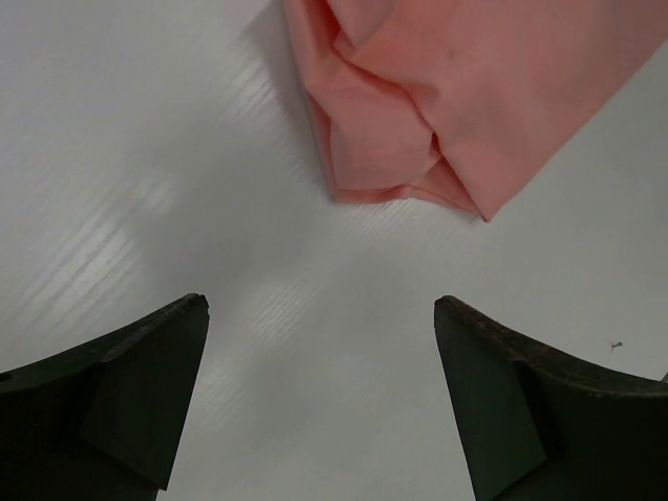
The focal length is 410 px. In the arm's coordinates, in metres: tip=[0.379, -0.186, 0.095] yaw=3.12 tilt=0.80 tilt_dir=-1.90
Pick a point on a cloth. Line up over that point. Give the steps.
Cloth: pixel (444, 101)
Where the gripper would land: (283, 268)
Gap right in the picture ≈ 0.069 m
Gap up in the picture ≈ 0.083 m
Picture right, in the arm's axes = (cos(yaw), sin(yaw)) = (cos(3.12), sin(3.12)) = (-1.000, 0.022)
Picture up, in the arm's axes = (-sin(yaw), cos(yaw)) = (-0.022, -1.000)
Move = gap right × picture right + gap up × picture up = 0.069 × (-1.000, 0.022) + 0.083 × (-0.022, -1.000) = (-0.071, -0.081) m
Goal = tip + move = (0.379, -0.186) + (-0.071, -0.081) = (0.308, -0.267) m
Length of the move = √((-0.071)² + (-0.081)²) = 0.108 m
Already lined up (within 0.02 m)? 0.108 ≥ 0.02, so no
